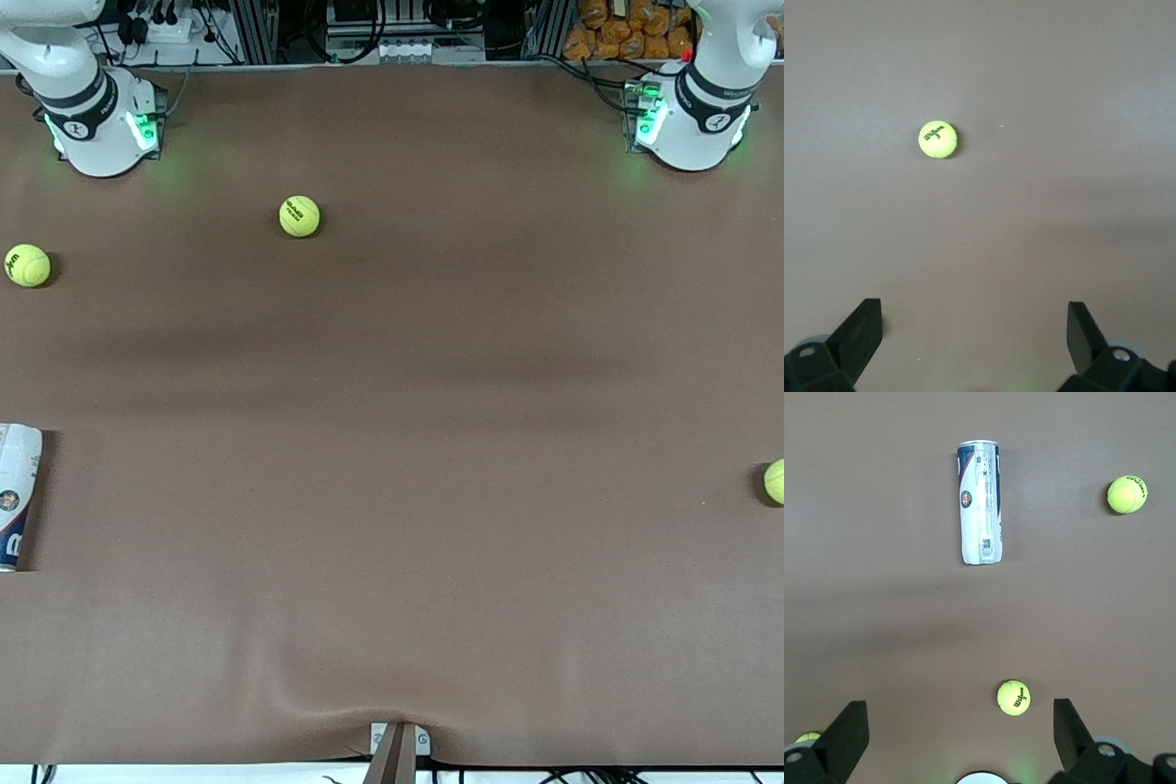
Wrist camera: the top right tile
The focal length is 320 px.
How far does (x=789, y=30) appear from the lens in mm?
617

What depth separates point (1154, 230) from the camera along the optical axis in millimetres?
628

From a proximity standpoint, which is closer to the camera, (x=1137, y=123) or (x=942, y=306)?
(x=1137, y=123)

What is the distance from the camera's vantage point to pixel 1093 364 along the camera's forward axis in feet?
0.344

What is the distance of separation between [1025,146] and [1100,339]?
53.1 cm

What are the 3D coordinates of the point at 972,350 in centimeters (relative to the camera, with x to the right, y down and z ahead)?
(-1.7, 33.6, 68.6)

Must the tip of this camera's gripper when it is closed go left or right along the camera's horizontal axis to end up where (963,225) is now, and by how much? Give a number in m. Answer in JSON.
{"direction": "left", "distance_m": 0.031}

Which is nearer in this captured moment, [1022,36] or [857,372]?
[857,372]

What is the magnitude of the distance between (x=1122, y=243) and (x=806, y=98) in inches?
27.30

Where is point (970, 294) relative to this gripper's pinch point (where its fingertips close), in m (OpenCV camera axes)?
(-0.017, 0.144, 0.505)

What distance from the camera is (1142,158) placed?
610 mm

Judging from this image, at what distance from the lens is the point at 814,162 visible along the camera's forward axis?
649 millimetres

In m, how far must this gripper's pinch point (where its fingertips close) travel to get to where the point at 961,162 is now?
0.487

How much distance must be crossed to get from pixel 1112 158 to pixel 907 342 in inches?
22.98

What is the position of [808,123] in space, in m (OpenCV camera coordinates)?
(-0.337, -0.144, 0.639)

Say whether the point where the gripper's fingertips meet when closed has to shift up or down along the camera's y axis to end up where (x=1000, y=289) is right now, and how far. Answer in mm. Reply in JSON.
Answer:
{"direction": "down", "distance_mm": 133}

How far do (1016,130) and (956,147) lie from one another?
12.3cm

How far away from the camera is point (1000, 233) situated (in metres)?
0.647

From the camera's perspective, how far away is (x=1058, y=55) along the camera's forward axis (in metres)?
0.594

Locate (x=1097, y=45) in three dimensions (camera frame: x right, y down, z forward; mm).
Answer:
(221, -285, 587)

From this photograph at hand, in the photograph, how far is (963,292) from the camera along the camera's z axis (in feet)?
2.195

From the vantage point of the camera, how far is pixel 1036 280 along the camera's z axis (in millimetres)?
656

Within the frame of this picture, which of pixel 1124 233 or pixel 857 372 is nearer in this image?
pixel 857 372

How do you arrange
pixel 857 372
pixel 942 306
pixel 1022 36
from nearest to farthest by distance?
pixel 857 372
pixel 1022 36
pixel 942 306

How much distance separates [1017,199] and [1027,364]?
1.199 ft

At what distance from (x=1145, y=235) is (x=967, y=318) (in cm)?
41.2

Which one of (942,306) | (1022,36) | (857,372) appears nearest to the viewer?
(857,372)
